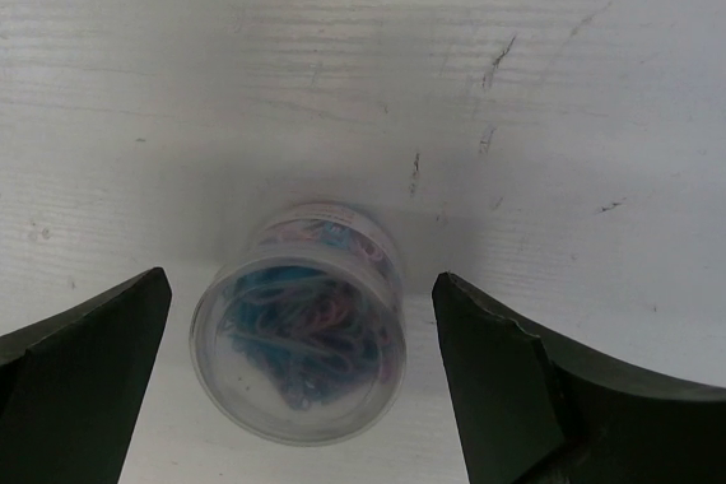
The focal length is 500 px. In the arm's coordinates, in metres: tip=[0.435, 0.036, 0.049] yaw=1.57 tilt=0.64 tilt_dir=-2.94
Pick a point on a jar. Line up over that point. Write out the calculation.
Jar: pixel (298, 350)
Where the gripper would land: (300, 284)
Error right in the picture ~ 0.002 m
Error up in the picture ~ -0.013 m
Picture right, in the arm's axes = (cos(yaw), sin(yaw)) = (cos(1.57), sin(1.57)) = (0.001, 1.000)
Picture up, in the arm's axes = (-sin(yaw), cos(yaw)) = (-1.000, 0.001)
Move = error right * picture right + error up * picture up = 0.002 * (0.001, 1.000) + (-0.013) * (-1.000, 0.001) = (0.013, 0.002) m
Goal = tip + move = (0.435, 0.036) + (0.013, 0.002) = (0.448, 0.038) m
Distance to move = sqrt(0.013**2 + 0.002**2) = 0.013 m
Already lined up (within 0.02 m)? 0.013 < 0.02, so yes
